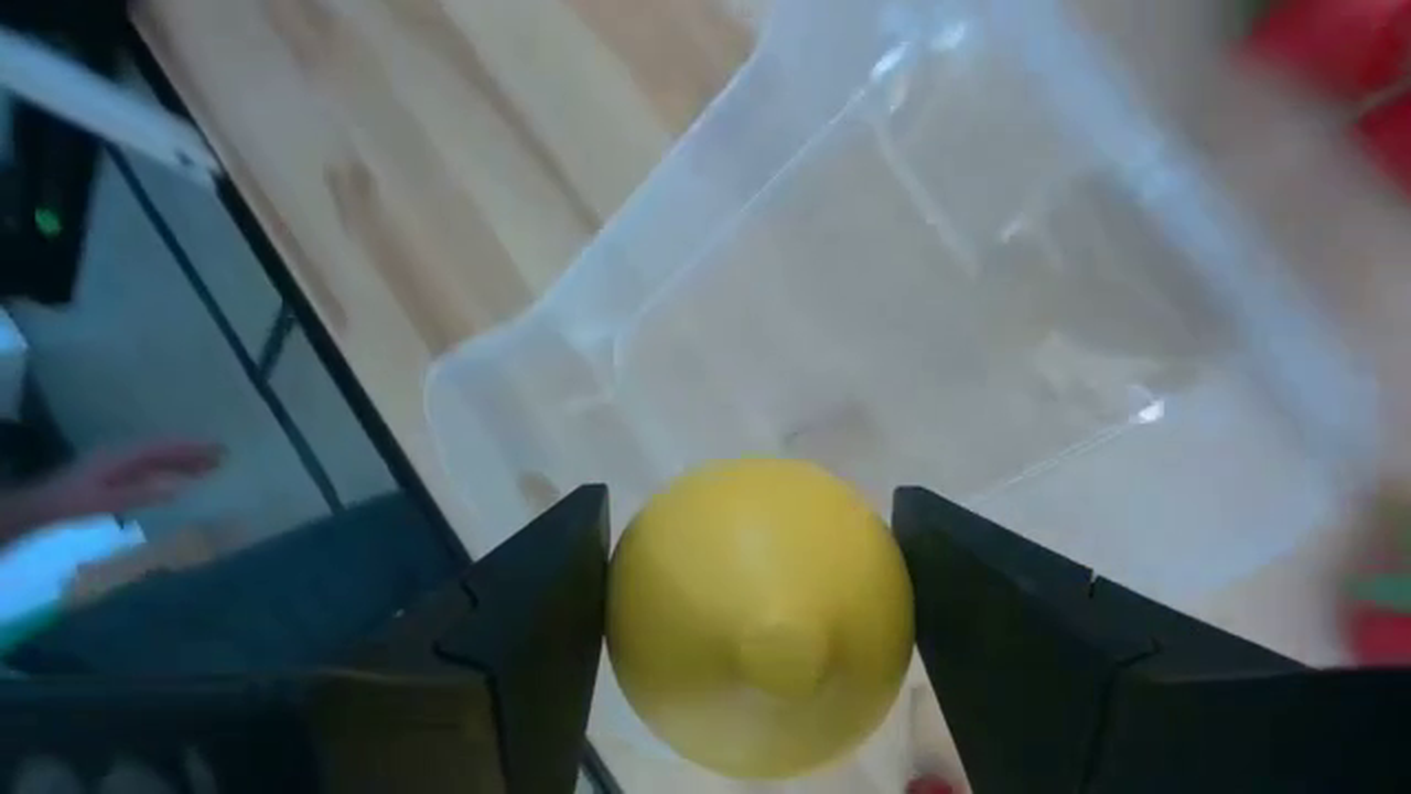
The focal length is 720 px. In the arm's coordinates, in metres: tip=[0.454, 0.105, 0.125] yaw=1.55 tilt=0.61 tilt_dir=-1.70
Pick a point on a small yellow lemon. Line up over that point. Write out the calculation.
Small yellow lemon: at (761, 614)
Spot straight below the gripper: (774, 517)
Error right in the picture ≈ 0.012 m
Error up in the picture ≈ 0.001 m
Picture right, in the arm's axes = (cos(yaw), sin(yaw)) = (cos(1.55), sin(1.55)) = (0.021, 1.000)
Picture up, in the arm's axes = (-sin(yaw), cos(yaw)) = (-1.000, 0.021)
Move = error right · picture right + error up · picture up = 0.012 · (0.021, 1.000) + 0.001 · (-1.000, 0.021) = (-0.001, 0.012) m
New position = tip + move = (0.454, 0.105) + (-0.001, 0.012) = (0.453, 0.117) m
Distance to move = √((-0.001)² + 0.012²) = 0.012 m
Already lined up (within 0.02 m)? 0.012 < 0.02, so yes
